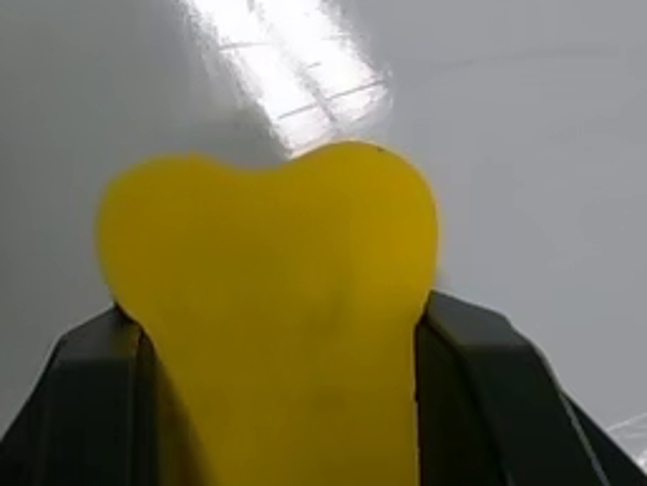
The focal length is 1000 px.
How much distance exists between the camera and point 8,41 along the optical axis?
0.12 m

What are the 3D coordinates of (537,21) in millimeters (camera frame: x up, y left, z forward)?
(25, -24, 117)

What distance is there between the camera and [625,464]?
0.07 metres

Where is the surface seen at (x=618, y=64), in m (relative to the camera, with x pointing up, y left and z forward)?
(0.020, -0.032, 0.116)

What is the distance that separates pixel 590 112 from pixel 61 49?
61mm

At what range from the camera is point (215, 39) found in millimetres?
117

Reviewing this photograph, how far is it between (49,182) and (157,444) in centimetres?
4.4

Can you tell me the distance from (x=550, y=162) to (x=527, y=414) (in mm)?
46

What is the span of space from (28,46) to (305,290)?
49 millimetres

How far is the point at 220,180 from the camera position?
0.09m

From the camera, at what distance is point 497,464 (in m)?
0.07

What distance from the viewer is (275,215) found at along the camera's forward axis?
93 mm

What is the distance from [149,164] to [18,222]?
1.02 inches

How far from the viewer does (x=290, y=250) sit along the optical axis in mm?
92

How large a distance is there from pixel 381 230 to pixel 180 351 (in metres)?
0.02

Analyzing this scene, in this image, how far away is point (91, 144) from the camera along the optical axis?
11.4 centimetres

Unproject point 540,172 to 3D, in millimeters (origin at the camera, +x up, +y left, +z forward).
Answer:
(8, -24, 115)

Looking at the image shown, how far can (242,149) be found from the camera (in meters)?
0.12
